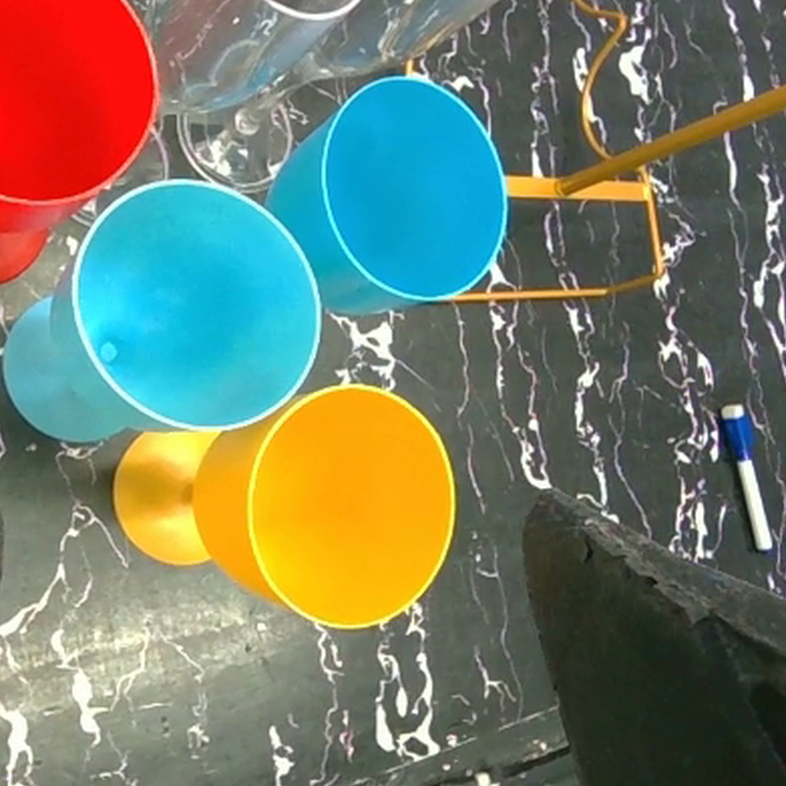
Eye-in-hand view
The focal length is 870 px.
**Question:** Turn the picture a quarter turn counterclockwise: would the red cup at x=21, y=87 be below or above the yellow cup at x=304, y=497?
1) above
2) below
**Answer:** 2

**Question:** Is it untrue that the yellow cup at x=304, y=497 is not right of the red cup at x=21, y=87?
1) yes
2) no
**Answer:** 1

